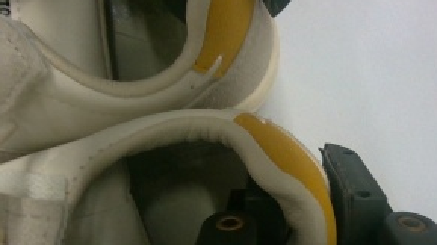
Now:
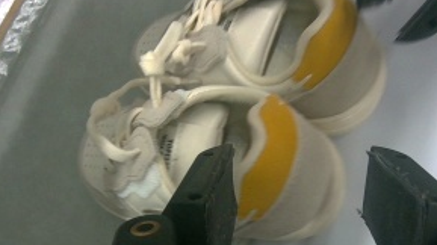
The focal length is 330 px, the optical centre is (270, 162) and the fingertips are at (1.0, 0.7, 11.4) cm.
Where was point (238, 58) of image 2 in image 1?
[70, 65]
